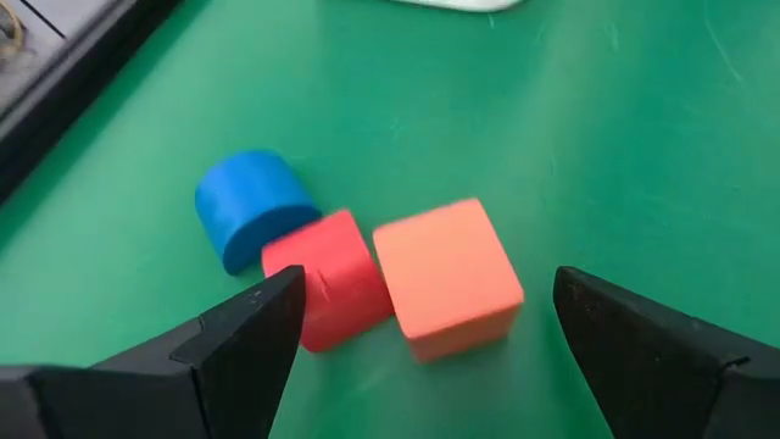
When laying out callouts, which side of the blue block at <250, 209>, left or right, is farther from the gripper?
left
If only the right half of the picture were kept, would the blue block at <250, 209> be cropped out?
yes
